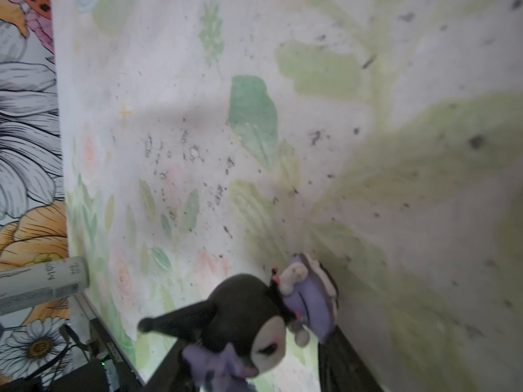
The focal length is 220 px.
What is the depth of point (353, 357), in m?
0.070
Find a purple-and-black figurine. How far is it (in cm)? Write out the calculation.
Location: (228, 330)
Endpoints: (139, 322), (336, 322)
Span in the image = 336 - 139 = 197 px
True span ~ 6.6 cm
Distance from the camera = focal length * true span / span in the image = 220 * 6.6 / 197 = 7.4 cm
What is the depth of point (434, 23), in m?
0.070
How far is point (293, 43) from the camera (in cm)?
10.2
